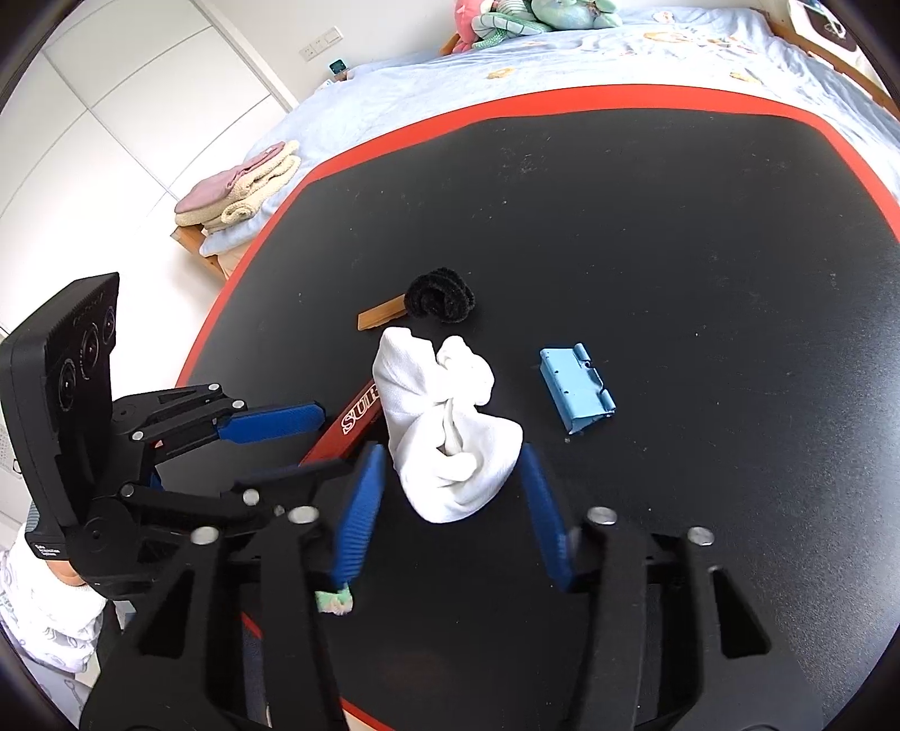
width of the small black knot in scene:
3.3 centimetres
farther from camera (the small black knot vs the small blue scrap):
the small black knot
